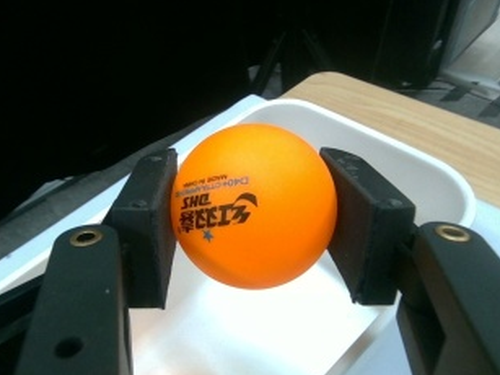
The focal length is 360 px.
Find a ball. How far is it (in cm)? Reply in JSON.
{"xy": [253, 206], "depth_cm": 7.7}
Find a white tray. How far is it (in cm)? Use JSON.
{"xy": [440, 181], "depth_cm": 12.7}
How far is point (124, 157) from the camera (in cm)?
124.4
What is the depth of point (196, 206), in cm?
8.1
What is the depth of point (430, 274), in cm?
6.4
